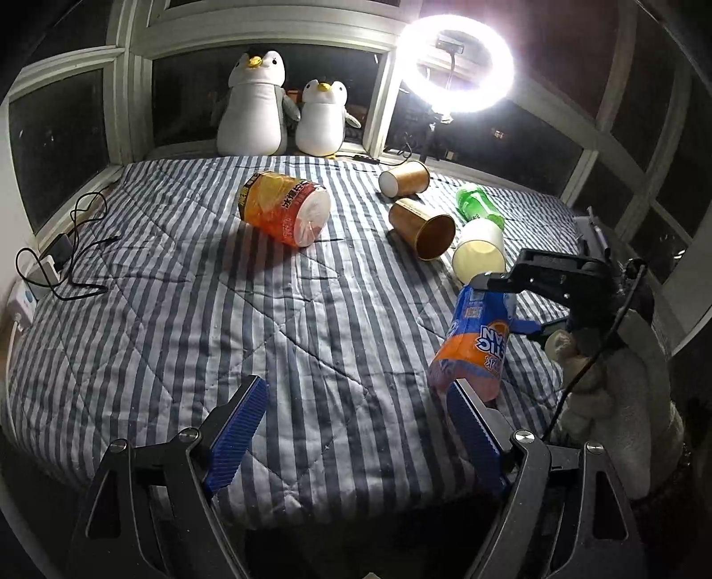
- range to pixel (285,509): 157 mm.
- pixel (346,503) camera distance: 169 mm.
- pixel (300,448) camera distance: 190 mm.
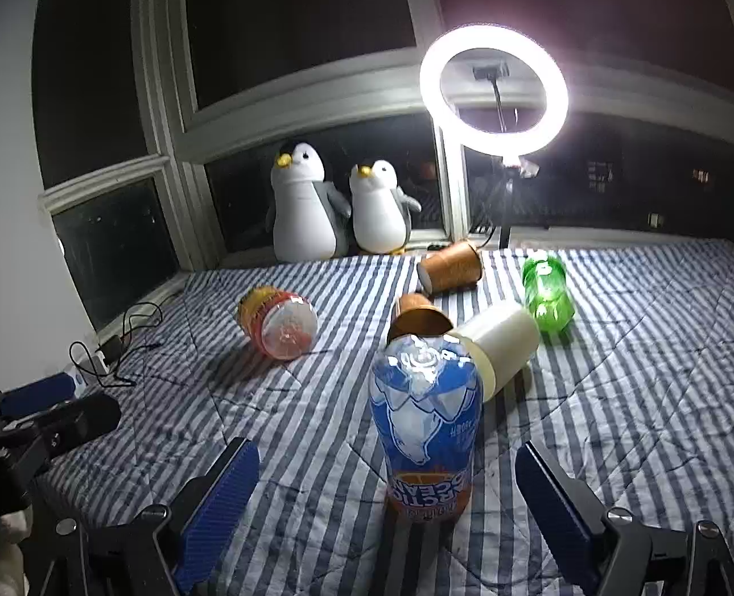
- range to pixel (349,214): 768 mm.
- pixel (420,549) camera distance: 197 mm.
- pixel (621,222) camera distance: 698 mm.
